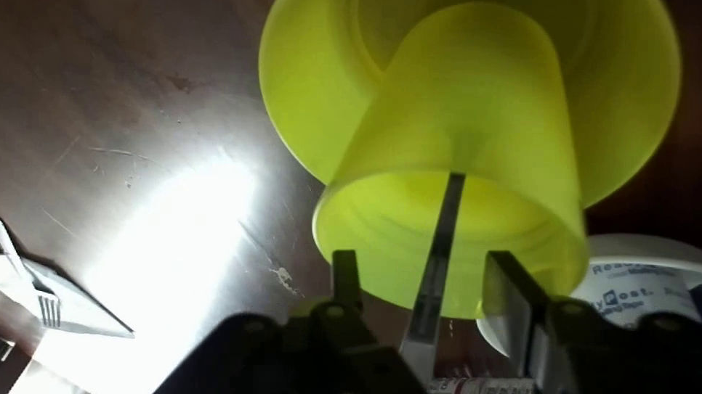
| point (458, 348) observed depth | 41.6 cm. |
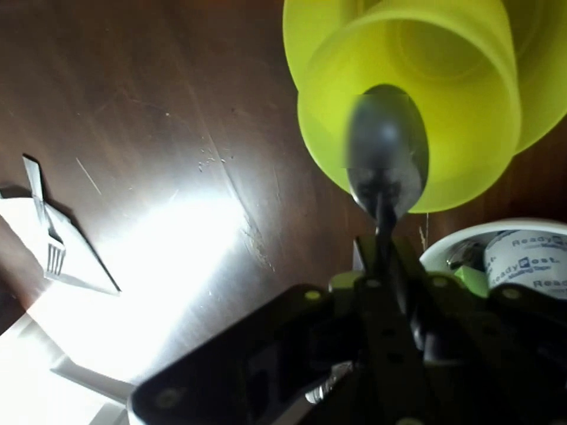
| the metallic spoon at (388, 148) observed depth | 14.0 cm. |
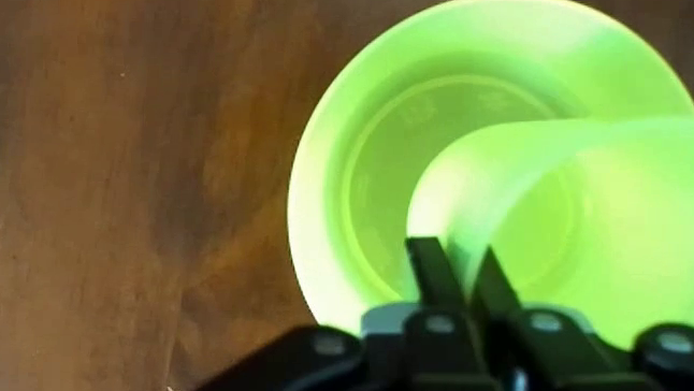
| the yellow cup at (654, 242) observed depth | 20.1 cm. |
